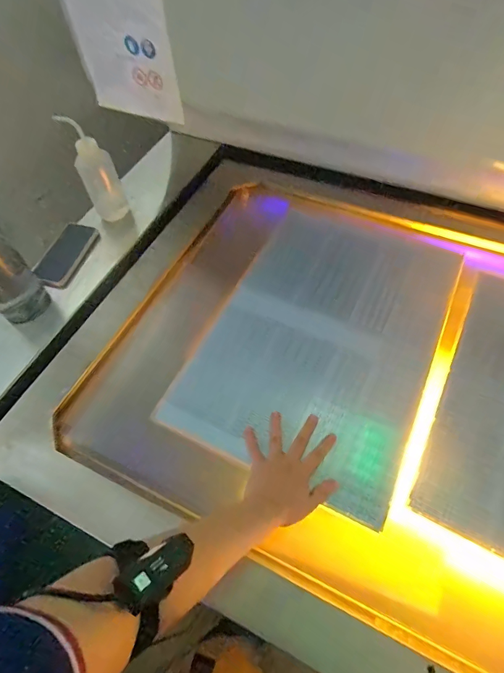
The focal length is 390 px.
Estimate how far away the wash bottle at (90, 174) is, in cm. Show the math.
Endpoints: (66, 116), (116, 222)
Physical size ≈ 24.9 cm
Size in the image = √((116 − 66)² + (222 − 116)²) = 117 px
Distance = focal length × physical size / size in the image = 390 × 24.9 / 117 = 83.0 cm
